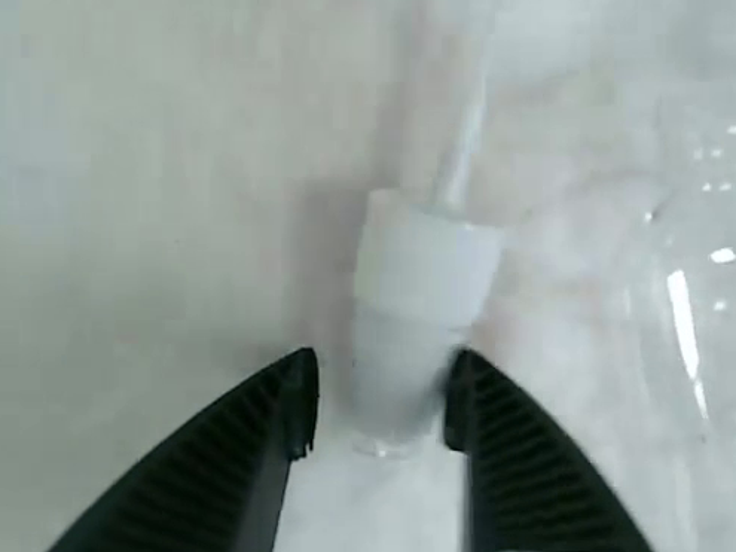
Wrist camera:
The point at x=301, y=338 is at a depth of 145 mm.
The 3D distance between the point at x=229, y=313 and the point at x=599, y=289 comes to 81 mm.
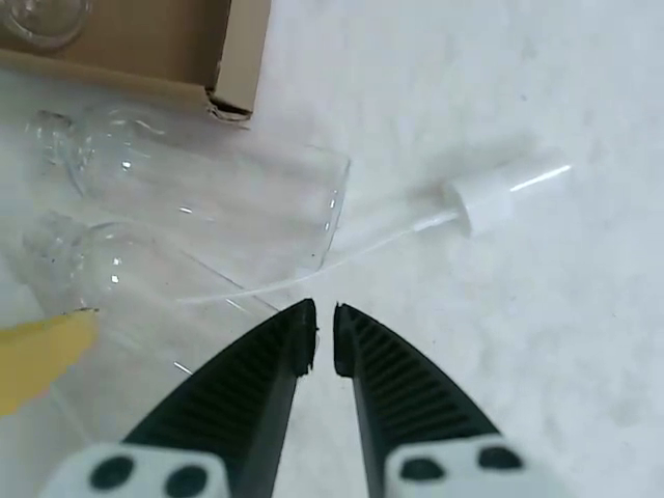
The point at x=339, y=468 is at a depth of 214 mm.
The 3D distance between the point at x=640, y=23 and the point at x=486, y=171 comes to 78 mm.
